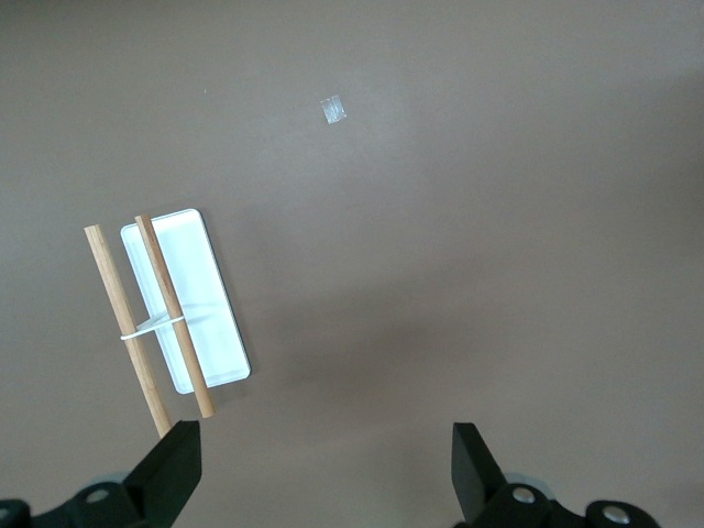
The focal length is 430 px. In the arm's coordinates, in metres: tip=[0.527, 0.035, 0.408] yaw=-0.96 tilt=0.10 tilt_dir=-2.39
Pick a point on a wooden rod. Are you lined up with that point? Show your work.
Wooden rod: at (96, 239)
Spot straight below the gripper: (343, 257)
Error right in the image: about -0.248 m
Error up in the image: about 0.045 m
Image right, in the arm's axes = (cos(yaw), sin(yaw)) = (cos(-0.96), sin(-0.96)) = (0.574, -0.819)
Image up, in the arm's axes = (-sin(yaw), cos(yaw)) = (0.819, 0.574)
Move = error right * image right + error up * image up = -0.248 * (0.574, -0.819) + 0.045 * (0.819, 0.574) = (-0.105, 0.229) m
New position = tip + move = (0.527, 0.035) + (-0.105, 0.229) = (0.422, 0.264) m
Length of the move = sqrt((-0.105)^2 + 0.229^2) = 0.252 m
Lined up (within 0.02 m)? 0.252 >= 0.02, so no
